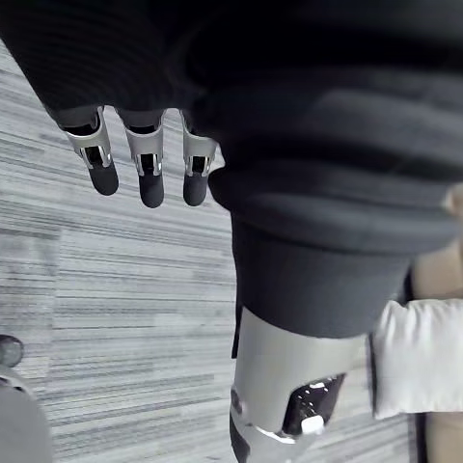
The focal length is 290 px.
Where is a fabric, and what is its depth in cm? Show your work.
Position in the image: (440, 349)
Edge pixels: (439, 300), (441, 411)
Size in pixels = sqrt((441 - 439)^2 + (411 - 300)^2) = 111 px
True size: about 36.5 cm
Depth = focal length * true size / size in pixels = 290 * 36.5 / 111 = 95.4 cm
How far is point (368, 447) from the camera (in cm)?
95.9
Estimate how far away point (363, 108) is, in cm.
5.0
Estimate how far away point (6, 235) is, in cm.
52.4
